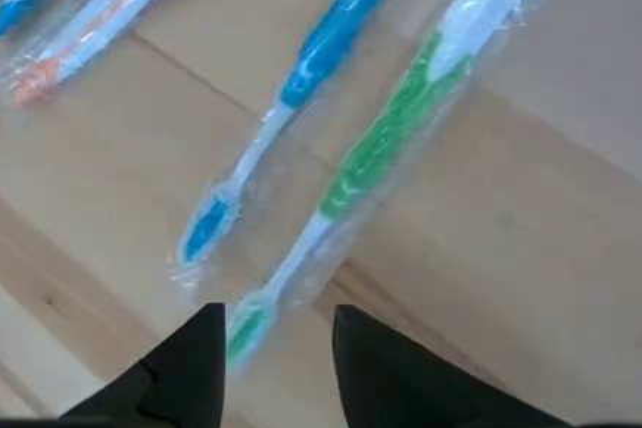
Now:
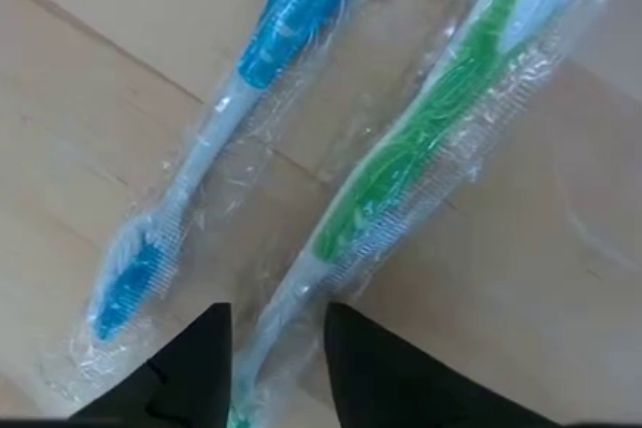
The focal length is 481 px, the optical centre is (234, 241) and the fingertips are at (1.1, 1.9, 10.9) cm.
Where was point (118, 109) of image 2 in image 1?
[207, 121]
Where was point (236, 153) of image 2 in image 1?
[278, 149]
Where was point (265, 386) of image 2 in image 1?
[285, 301]
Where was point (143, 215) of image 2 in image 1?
[219, 184]
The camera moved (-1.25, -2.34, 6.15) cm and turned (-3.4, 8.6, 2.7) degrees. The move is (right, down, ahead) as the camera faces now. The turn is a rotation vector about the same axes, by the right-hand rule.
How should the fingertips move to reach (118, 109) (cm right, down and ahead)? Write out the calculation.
Match in image 1: (207, 121)
Lens distortion: small
With the camera's turn undone = (207, 121) rotated by (3.4, -8.6, -2.7) degrees = (126, 90)
Shift in y = 90 - 109 = -19 px
Pixels from centre = 90 - 241 = -151 px
Depth = (focal length * move down - pixels from centre * move ahead) / shift = (481 * (-2.34) - (-151) * 6.15) / (-19) = (-1125.54 - (-928.65)) / (-19) = -196.89 / (-19) = 10.4 cm
Right of the camera = (x - centre x) * depth / focal length = (118 - 234) * 10.4 / 481 = -2.5 cm
Down from the camera = (y - centre y) * depth / focal length = (109 - 241) * 10.4 / 481 = -2.9 cm
From the fingertips = (right, down, depth) - fingertips = (-2.5, -2.9, 10.4) - (1.1, 1.9, 10.9) = (-3.6, -4.8, -0.5) cm
Would the fingertips close on that exact spot? no
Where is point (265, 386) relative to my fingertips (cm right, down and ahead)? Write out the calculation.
Match in image 1: (285, 301)
Lens distortion: small
With the camera's turn undone = (285, 301) rotated by (3.4, -8.6, -2.7) degrees = (215, 271)
Shift in y = 271 - 386 = -115 px
Pixels from centre = 271 - 241 = 30 px
Depth = (focal length * move down - pixels from centre * move ahead) / shift = (481 * (-2.34) - 30 * 6.15) / (-115) = (-1125.54 - 184.5) / (-115) = -1310.04 / (-115) = 11.4 cm
Right of the camera = (x - centre x) * depth / focal length = (265 - 234) * 11.4 / 481 = 0.7 cm
Down from the camera = (y - centre y) * depth / focal length = (386 - 241) * 11.4 / 481 = 3.4 cm
From the fingertips = (right, down, depth) - fingertips = (0.7, 3.4, 11.4) - (1.1, 1.9, 10.9) = (-0.4, 1.5, 0.5) cm
Would the fingertips close on that exact spot? maybe
